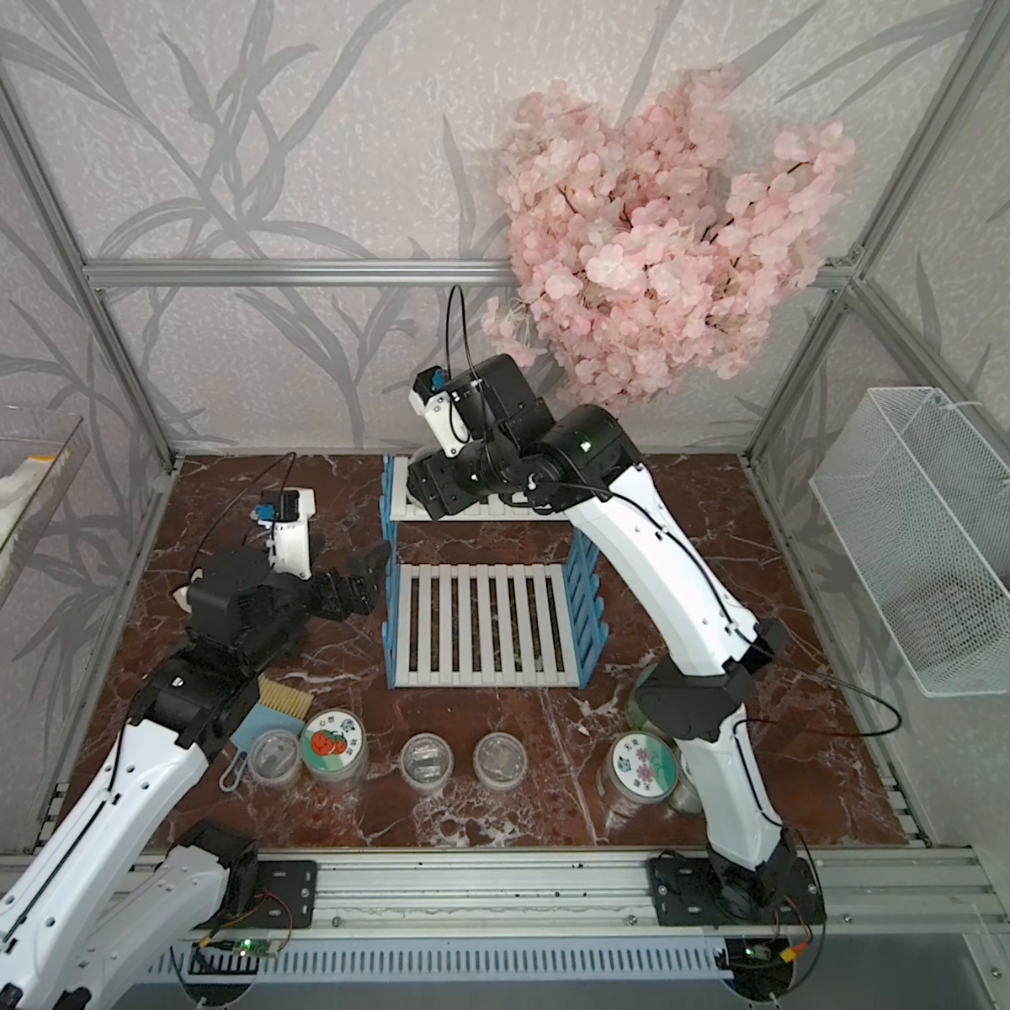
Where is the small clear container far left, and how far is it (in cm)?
(274, 757), 80.0 cm
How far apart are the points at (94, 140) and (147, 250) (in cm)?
15.4
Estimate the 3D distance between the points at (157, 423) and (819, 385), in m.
1.22
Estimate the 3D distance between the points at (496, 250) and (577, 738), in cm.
73.8
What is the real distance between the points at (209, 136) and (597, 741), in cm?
98.9
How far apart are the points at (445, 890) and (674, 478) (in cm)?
81.4
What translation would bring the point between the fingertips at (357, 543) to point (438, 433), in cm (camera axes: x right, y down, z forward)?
9.5, -11.9, -7.4
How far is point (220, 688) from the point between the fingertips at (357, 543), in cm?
24.6
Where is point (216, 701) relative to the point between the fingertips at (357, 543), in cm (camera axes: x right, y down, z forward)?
-8.9, 11.8, -21.1
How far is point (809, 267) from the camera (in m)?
0.73
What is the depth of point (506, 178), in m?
0.76
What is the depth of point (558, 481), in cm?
49.4
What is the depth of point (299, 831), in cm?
80.0
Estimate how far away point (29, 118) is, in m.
0.81
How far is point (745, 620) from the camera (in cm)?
51.4
